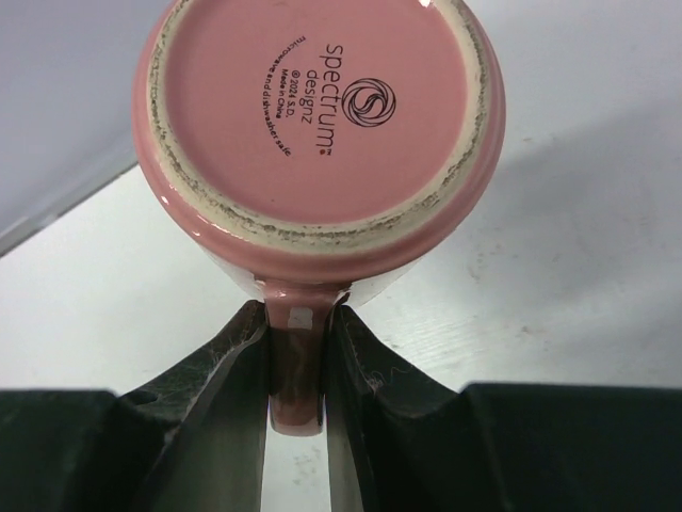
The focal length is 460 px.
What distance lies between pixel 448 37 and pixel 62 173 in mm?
591

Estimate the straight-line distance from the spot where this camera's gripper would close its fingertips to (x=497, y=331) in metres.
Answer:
0.21

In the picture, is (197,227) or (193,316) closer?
(197,227)

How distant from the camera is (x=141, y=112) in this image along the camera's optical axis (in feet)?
0.32

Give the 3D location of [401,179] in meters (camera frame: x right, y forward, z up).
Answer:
(0.012, 0.096, 0.016)

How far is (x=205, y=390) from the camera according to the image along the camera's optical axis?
7.5 centimetres

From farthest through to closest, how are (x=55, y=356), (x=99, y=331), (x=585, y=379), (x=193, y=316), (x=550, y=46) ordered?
1. (x=55, y=356)
2. (x=99, y=331)
3. (x=193, y=316)
4. (x=550, y=46)
5. (x=585, y=379)

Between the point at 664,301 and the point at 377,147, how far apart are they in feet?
0.86

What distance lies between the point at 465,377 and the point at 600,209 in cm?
13.9

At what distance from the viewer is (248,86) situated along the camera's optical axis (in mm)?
98

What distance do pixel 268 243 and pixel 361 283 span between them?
23 millimetres

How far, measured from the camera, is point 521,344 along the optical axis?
313 mm

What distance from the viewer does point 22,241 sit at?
2.079 feet

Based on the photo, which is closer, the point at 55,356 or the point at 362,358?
the point at 362,358

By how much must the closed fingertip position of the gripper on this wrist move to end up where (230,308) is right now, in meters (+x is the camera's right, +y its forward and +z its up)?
(-0.091, 0.284, -0.032)

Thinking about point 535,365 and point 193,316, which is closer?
point 535,365

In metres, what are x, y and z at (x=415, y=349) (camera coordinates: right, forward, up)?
(0.054, 0.346, -0.069)

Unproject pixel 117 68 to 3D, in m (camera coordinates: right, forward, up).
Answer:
(-0.211, 0.418, 0.176)

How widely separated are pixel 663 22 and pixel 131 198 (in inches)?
19.75

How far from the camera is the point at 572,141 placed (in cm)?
31.2

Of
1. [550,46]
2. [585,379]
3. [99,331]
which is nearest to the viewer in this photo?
[585,379]

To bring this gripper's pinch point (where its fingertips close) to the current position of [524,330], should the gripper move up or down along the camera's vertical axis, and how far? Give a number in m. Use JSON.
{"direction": "down", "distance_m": 0.031}

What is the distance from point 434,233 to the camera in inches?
3.81

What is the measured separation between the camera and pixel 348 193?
0.10m

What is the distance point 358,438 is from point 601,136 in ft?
0.98

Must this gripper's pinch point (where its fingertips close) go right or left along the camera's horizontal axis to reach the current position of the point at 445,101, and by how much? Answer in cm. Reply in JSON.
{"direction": "right", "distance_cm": 3.6}

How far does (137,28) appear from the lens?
1.253 ft
